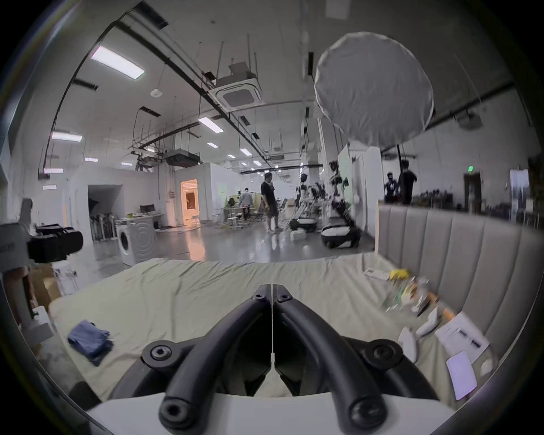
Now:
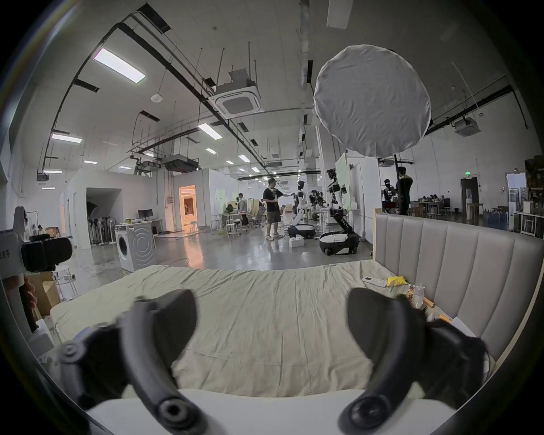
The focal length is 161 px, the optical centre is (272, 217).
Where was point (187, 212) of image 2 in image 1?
[189, 207]
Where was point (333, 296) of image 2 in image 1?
[335, 288]
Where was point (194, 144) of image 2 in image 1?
[195, 138]
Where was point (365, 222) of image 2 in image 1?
[367, 216]
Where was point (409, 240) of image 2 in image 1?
[412, 231]
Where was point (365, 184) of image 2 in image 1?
[367, 178]
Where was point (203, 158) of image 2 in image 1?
[204, 152]
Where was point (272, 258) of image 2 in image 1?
[273, 251]
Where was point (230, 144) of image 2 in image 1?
[231, 137]
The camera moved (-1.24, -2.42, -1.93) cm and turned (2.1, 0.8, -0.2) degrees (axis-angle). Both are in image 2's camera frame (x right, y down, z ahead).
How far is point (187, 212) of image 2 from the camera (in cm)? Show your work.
Match in image 1: (189, 207)
Lens distortion: too large to triangulate
Depth by eye ≈ 739.1 cm
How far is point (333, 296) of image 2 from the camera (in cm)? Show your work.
Match in image 1: (335, 288)
Lens distortion: too large to triangulate
Depth by eye ≈ 68.0 cm
